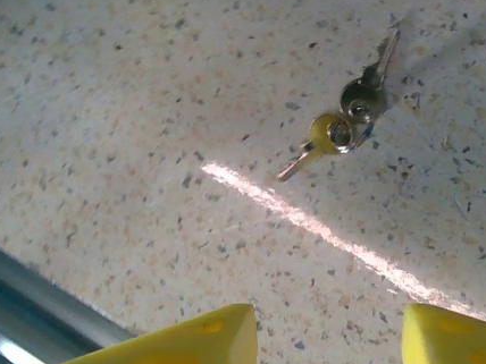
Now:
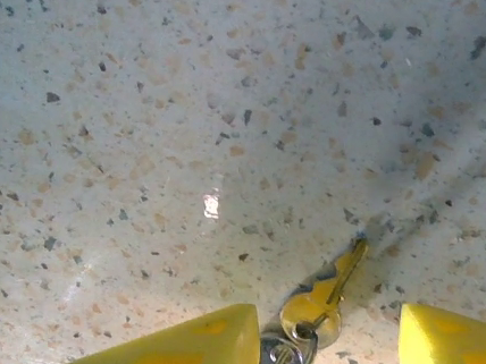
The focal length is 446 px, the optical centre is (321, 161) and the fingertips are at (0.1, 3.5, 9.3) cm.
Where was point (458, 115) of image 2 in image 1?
out of view
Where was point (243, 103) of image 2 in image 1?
out of view
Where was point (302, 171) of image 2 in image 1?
out of view
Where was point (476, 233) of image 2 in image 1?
[482, 41]
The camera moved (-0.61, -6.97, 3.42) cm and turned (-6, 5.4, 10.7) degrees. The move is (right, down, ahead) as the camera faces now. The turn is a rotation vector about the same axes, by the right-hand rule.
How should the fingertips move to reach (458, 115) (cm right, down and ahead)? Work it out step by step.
Match in image 1: out of view, so can't triangulate
Depth ≈ 8.6 cm
Right of the camera = (x − centre x) × depth ÷ focal length = (458 − 321) × 8.6 ÷ 446 = 2.6 cm
Down from the camera = (y − centre y) × depth ÷ focal length = (115 − 161) × 8.6 ÷ 446 = -0.9 cm
From the fingertips = (right, down, depth) − fingertips = (2.6, -0.9, 8.6) − (0.1, 3.5, 9.3) = (2.5, -4.4, -0.7) cm
Would closing now pinch that exact spot? no
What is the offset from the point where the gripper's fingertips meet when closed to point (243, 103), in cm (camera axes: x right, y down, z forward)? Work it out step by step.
Match in image 1: out of view, so can't triangulate
Depth ≈ 8.9 cm
Right of the camera = (x − centre x) × depth ÷ focal length = (243 − 321) × 8.9 ÷ 446 = -1.6 cm
Down from the camera = (y − centre y) × depth ÷ focal length = (103 − 161) × 8.9 ÷ 446 = -1.2 cm
From the fingertips = (right, down, depth) − fingertips = (-1.6, -1.2, 8.9) − (0.1, 3.5, 9.3) = (-1.7, -4.7, -0.4) cm
Would closing now pinch that exact spot? no
